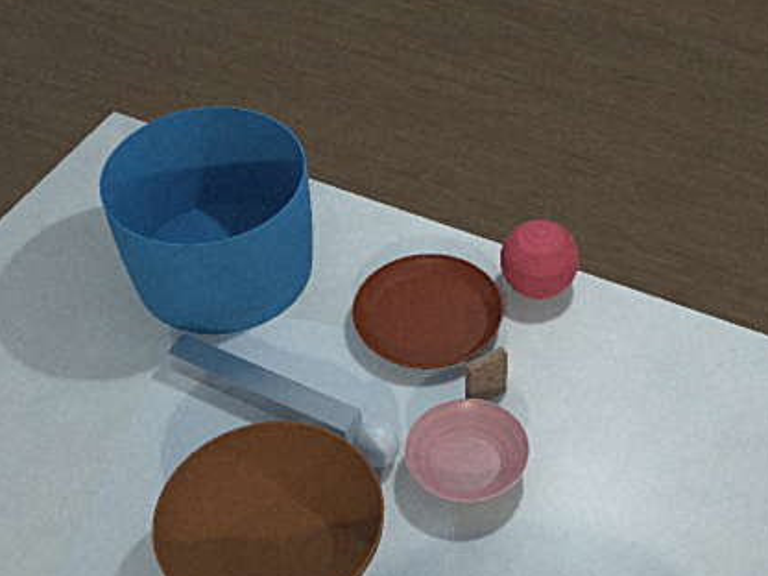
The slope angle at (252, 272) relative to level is 88°.
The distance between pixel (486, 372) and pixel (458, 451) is 7.1 centimeters.
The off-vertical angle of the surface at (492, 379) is 0°.
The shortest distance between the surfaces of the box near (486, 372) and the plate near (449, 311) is 2.9 centimeters.
